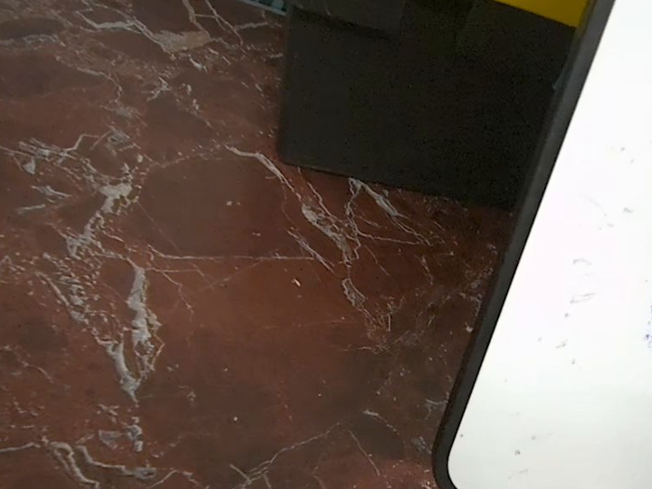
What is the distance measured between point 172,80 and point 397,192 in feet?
0.497

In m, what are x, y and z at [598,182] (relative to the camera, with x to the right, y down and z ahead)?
(0.078, -0.017, 0.159)

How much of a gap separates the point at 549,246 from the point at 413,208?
0.209 m

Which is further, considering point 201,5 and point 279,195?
point 201,5

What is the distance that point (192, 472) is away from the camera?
245mm

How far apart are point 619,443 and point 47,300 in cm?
25.3

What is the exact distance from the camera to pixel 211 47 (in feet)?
1.398

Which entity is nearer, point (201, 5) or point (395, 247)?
point (395, 247)

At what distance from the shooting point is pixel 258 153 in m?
0.374

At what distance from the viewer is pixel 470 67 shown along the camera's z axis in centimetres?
30.4

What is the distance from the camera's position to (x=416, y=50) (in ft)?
0.987

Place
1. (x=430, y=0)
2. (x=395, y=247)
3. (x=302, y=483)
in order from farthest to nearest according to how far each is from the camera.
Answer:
(x=395, y=247) → (x=430, y=0) → (x=302, y=483)

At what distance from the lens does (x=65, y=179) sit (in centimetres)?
33.1

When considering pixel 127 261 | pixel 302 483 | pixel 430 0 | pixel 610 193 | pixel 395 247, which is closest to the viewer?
pixel 610 193

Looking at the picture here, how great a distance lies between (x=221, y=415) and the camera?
0.264 m

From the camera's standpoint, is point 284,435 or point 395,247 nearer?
point 284,435

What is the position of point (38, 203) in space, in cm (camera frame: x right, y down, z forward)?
(-13.6, -1.5, 31.8)

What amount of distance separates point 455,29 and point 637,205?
0.156m

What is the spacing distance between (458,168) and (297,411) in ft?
0.577

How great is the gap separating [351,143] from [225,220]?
8.4 cm

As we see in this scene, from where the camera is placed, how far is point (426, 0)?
0.280m

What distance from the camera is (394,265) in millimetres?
340

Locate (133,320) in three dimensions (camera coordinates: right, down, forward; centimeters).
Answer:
(-8.7, 3.5, 28.6)
